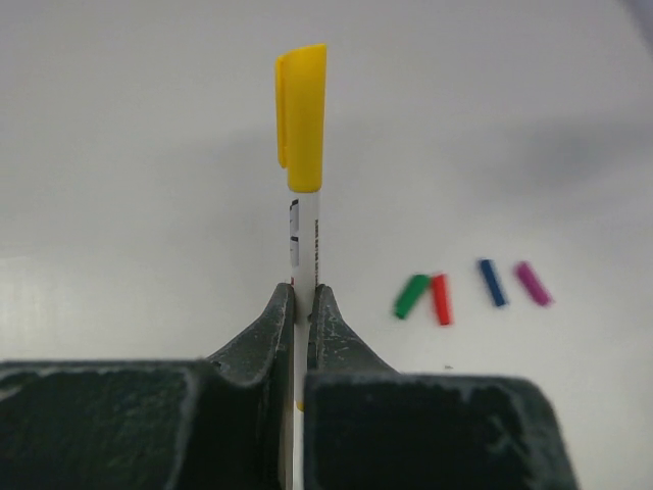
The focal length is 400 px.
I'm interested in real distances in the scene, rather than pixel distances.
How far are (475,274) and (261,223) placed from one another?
0.617 ft

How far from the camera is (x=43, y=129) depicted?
0.28 m

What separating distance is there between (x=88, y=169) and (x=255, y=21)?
207 millimetres

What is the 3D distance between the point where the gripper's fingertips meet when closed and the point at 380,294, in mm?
170

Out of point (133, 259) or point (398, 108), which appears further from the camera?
point (398, 108)

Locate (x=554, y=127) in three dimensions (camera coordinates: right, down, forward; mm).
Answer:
(255, -134, 441)

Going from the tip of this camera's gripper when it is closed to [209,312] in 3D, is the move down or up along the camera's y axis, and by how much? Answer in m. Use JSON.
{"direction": "down", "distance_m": 0.026}

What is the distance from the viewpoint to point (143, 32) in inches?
13.10

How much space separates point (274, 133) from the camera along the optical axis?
33.6 cm

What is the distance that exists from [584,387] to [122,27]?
494mm

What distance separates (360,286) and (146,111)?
215 mm

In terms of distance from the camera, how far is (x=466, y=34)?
1.484 feet

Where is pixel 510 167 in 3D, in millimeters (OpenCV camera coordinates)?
(187, -80, 400)

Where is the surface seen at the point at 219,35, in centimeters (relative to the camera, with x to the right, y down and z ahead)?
(-9.4, -19.0, 35.4)

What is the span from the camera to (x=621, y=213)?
1.395ft

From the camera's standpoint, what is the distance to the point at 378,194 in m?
0.34

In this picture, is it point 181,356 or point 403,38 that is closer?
point 181,356

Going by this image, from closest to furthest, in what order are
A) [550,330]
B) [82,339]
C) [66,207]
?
[82,339], [66,207], [550,330]

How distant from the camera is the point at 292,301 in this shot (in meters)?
0.12

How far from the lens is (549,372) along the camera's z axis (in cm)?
33.4

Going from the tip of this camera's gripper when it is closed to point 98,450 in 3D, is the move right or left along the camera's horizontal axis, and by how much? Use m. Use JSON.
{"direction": "left", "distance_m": 0.019}

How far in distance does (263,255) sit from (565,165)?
0.34 m

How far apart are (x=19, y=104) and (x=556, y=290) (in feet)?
1.52

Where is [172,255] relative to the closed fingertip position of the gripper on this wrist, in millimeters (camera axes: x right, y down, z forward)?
(-108, -13, 129)

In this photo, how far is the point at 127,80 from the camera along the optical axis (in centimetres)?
31.4

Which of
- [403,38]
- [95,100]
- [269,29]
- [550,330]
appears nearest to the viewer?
[95,100]

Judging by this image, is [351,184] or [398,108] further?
[398,108]
